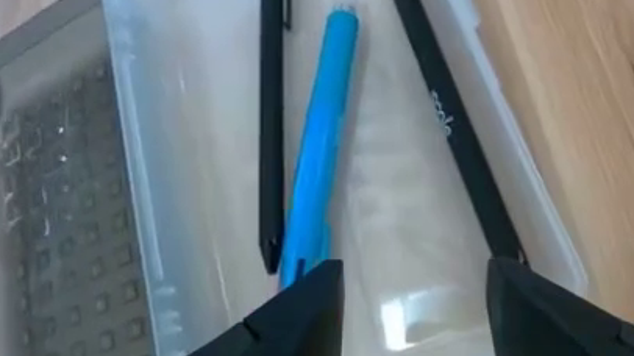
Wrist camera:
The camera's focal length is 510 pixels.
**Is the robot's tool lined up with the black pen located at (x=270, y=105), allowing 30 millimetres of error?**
no

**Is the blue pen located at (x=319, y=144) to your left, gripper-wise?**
yes

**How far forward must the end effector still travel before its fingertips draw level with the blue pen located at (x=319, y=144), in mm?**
86 millimetres

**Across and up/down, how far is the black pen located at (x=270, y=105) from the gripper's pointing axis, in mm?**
51 millimetres to the left / 20 millimetres up

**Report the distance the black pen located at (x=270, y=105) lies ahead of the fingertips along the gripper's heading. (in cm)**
10.7 centimetres

